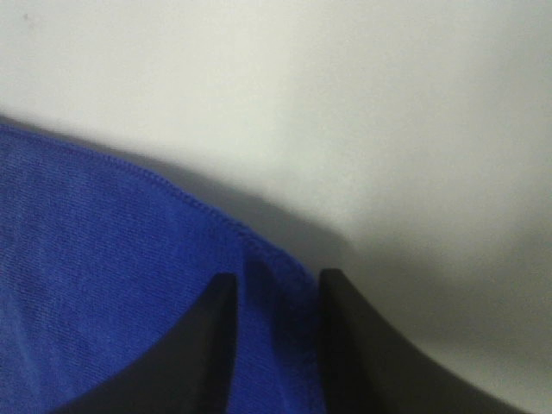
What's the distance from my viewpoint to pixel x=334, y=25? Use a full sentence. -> Looking through the camera, pixel x=334, y=25 is about 10.3 centimeters away.
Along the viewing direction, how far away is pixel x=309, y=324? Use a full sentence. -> The camera's distance to pixel x=309, y=324 comes out to 11.9 centimeters.
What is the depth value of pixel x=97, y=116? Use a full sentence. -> From the lens, pixel x=97, y=116 is about 13.9 centimeters away.
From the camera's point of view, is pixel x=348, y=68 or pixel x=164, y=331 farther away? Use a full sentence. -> Of pixel x=164, y=331 and pixel x=348, y=68, the more remote from the camera is pixel x=164, y=331.
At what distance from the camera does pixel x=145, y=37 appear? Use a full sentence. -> Relative to the camera, pixel x=145, y=37 sits at a depth of 12.6 centimeters.
